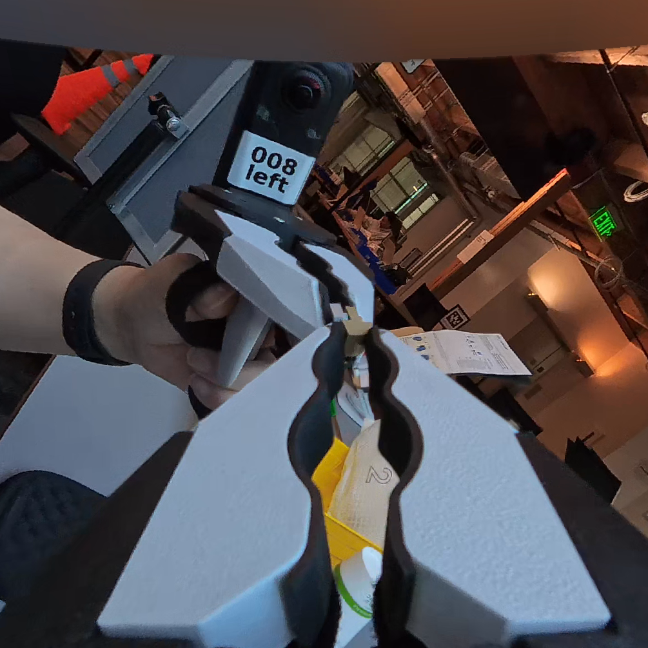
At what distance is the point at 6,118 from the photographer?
1444 millimetres

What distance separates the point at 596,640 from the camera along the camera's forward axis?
56mm

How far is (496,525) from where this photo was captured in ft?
0.24

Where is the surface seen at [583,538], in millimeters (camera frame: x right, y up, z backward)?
(38, -31, -69)

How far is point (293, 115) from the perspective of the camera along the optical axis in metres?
0.27

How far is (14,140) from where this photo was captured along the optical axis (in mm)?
2407

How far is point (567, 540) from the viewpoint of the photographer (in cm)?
6.9

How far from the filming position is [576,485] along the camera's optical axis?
0.08 metres

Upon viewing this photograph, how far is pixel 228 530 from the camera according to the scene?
7.5 centimetres

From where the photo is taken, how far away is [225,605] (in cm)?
6.4
